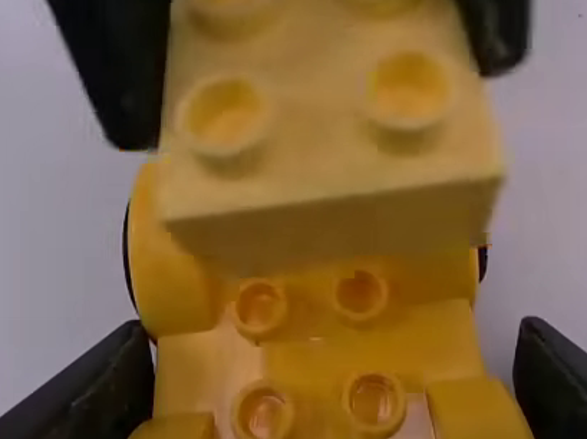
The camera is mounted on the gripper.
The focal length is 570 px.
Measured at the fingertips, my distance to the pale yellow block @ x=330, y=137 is 0.054 metres.
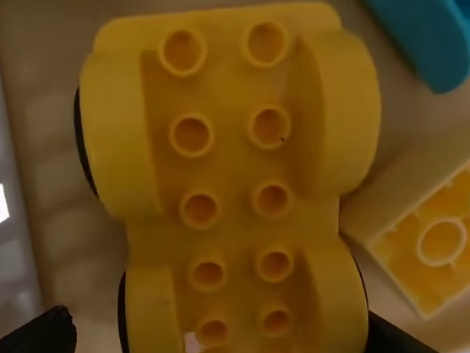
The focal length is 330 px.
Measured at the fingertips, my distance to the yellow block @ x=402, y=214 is 0.060 metres.
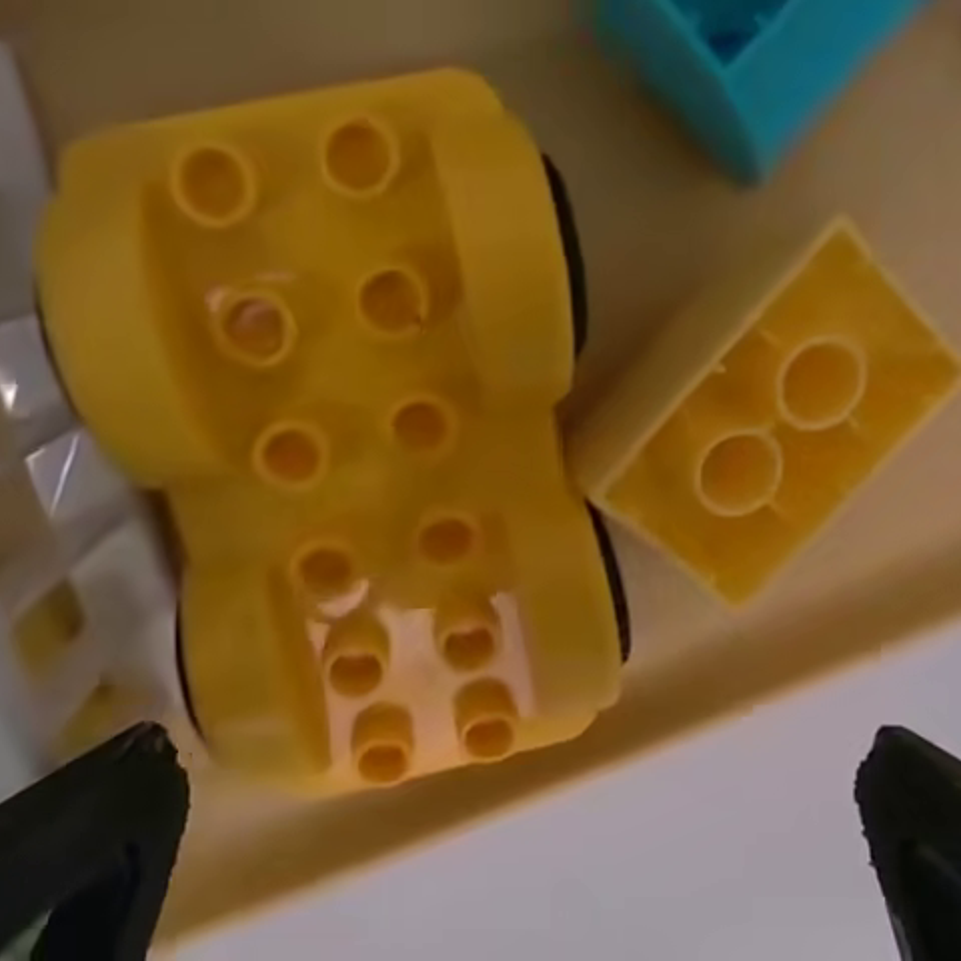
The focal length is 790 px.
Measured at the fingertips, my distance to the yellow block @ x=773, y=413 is 0.057 metres.
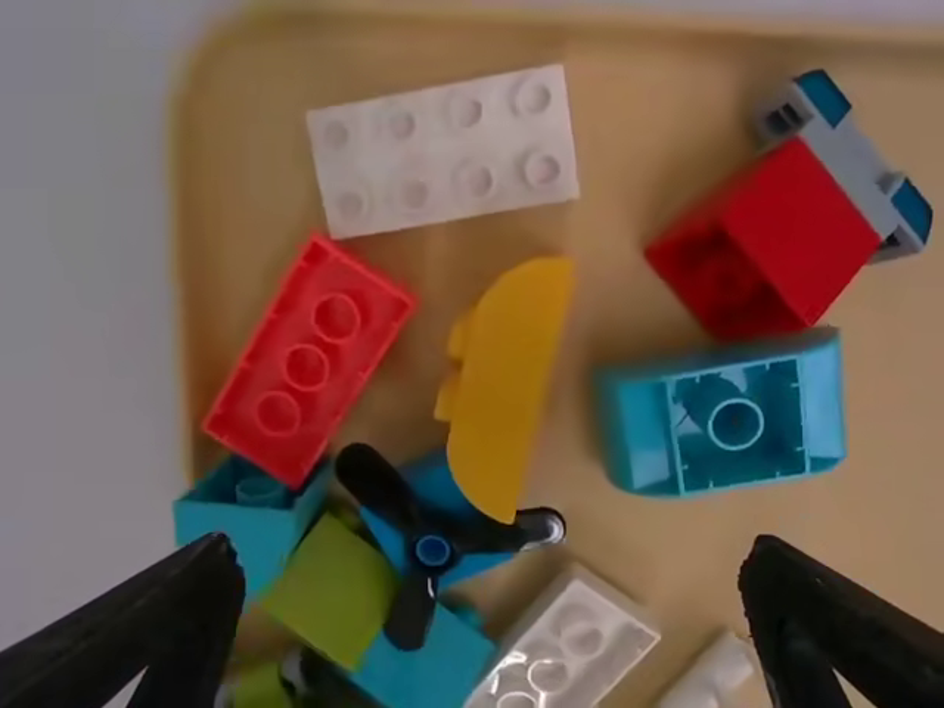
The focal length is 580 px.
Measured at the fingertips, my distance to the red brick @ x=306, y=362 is 0.089 metres.
